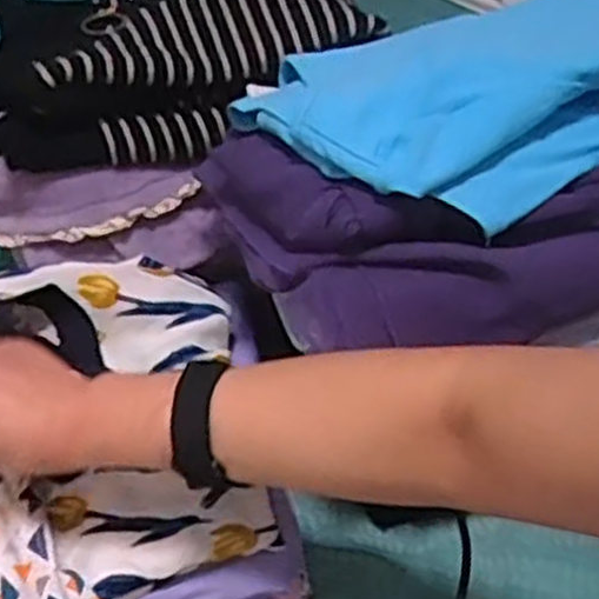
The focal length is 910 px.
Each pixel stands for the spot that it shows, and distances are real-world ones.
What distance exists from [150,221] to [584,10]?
33.2 centimetres

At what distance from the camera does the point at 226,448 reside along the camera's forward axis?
0.465 metres

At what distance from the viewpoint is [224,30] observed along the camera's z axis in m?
0.680

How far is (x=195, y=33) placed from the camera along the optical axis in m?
0.679

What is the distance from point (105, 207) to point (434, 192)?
25.4 centimetres

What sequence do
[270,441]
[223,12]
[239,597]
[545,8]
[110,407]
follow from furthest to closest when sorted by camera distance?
[223,12] > [545,8] > [239,597] > [110,407] > [270,441]

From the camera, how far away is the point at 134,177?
0.657 metres

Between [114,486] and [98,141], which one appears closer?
[114,486]

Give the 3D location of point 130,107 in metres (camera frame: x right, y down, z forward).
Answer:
(-0.119, -0.134, 0.645)

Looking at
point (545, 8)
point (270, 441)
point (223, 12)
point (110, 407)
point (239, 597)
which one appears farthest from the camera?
point (223, 12)

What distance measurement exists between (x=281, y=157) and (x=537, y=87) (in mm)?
158

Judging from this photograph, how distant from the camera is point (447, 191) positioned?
0.512 meters

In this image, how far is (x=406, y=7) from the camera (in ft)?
4.068

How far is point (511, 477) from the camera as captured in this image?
391 millimetres

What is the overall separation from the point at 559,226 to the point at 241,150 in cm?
20.5

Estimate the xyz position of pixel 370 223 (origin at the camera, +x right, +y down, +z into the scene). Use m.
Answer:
(0.040, -0.043, 0.514)

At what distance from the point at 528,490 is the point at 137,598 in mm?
273

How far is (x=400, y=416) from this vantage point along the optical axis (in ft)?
1.385

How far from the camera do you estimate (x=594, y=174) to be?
1.788 ft

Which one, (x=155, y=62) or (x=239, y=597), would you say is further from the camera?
(x=155, y=62)

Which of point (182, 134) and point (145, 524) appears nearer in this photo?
point (145, 524)

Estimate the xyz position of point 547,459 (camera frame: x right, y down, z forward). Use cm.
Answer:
(10.2, 6.6, 37.0)
